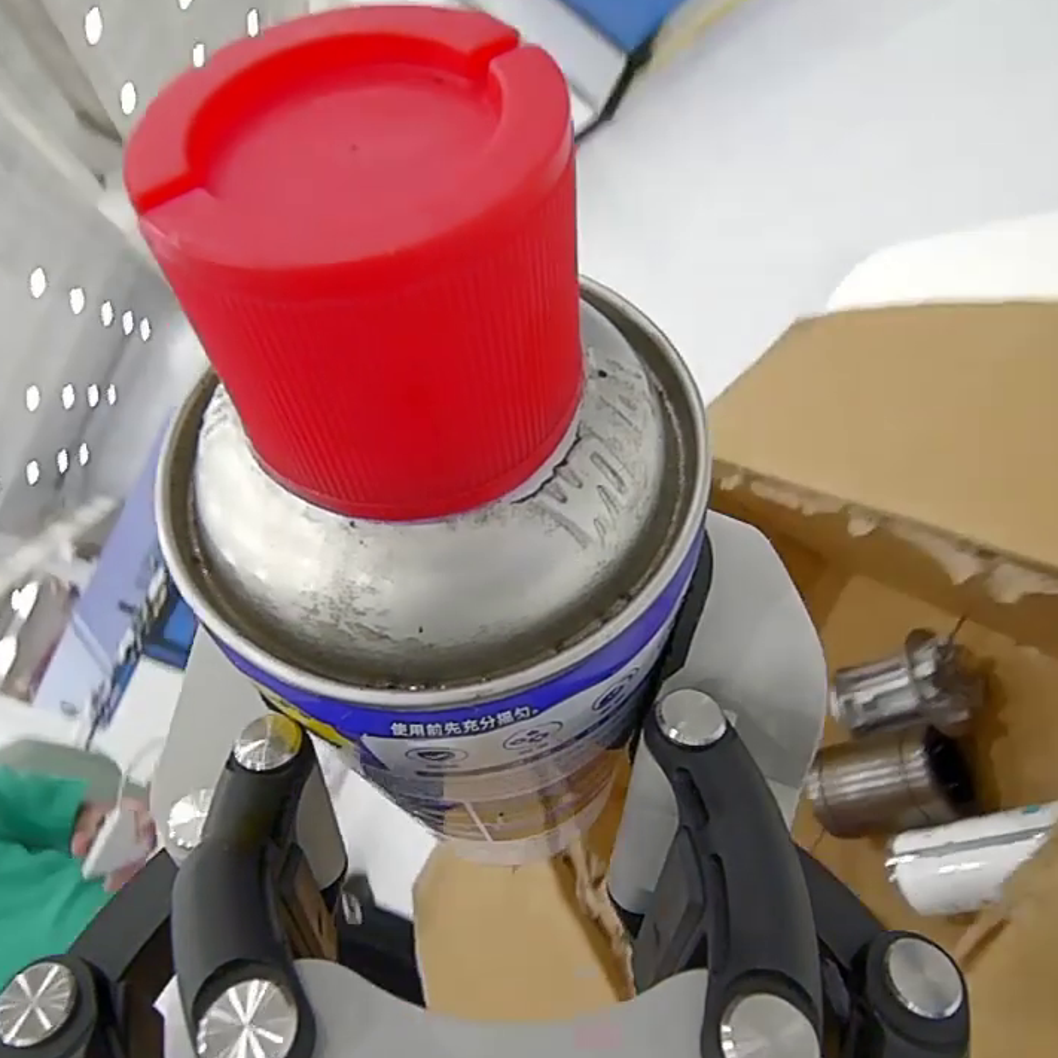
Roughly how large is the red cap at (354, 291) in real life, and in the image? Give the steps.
Real size ≈ 4.2 cm
Opposite edges: (340, 10), (367, 517)
Apparent size = √((367 - 340)² + (517 - 10)²) = 508 px
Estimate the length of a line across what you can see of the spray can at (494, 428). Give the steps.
Real size ≈ 6.1 cm
Opposite edges: (161, 461), (703, 409)
Apparent size = √((703 - 161)² + (461 - 409)²) = 544 px
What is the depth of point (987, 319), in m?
0.287
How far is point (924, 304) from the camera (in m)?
0.323
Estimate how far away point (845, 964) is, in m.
0.075
